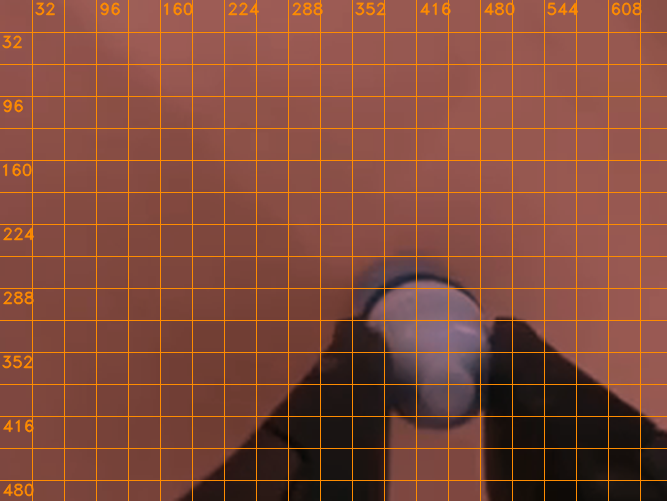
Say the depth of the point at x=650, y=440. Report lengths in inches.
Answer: 2.8 inches
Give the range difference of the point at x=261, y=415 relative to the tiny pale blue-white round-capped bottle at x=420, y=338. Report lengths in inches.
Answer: 1.2 inches
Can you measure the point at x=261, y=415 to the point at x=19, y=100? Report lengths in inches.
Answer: 2.4 inches
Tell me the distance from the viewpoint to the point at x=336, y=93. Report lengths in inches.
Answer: 5.1 inches
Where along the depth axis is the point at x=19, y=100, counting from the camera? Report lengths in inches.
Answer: 4.9 inches
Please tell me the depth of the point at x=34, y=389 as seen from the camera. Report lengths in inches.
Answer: 5.0 inches
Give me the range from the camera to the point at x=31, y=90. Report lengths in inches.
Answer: 4.9 inches
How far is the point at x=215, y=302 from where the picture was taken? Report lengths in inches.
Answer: 5.1 inches
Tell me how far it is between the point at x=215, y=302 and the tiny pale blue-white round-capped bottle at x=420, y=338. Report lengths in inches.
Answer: 1.6 inches
